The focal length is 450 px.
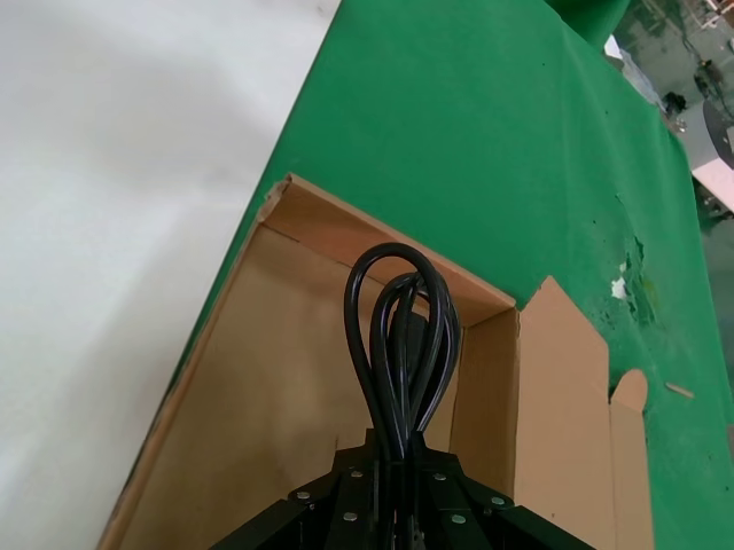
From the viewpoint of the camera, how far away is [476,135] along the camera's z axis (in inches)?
17.54

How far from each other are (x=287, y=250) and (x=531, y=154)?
1.074 feet

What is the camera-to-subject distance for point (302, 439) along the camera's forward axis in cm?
25.1

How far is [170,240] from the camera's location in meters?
0.25

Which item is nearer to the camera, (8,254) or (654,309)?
(8,254)

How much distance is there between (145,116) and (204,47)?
77mm

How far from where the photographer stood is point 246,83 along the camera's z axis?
0.32 metres

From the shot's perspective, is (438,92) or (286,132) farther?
(438,92)

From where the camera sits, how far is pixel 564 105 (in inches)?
22.35

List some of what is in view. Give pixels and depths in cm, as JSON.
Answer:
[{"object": "box floor", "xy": [265, 425], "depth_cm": 24.2}]

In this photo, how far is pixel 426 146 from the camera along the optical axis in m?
0.40

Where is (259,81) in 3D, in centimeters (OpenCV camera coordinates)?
(-7.9, -14.2, 32.3)

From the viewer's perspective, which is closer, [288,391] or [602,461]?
[288,391]

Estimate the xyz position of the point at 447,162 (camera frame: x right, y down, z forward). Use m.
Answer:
(0.071, -0.105, 0.407)

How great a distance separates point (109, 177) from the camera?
0.24 m

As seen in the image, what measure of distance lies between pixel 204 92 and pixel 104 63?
0.189 feet

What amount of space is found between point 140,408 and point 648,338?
49.0cm

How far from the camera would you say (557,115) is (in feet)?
1.81
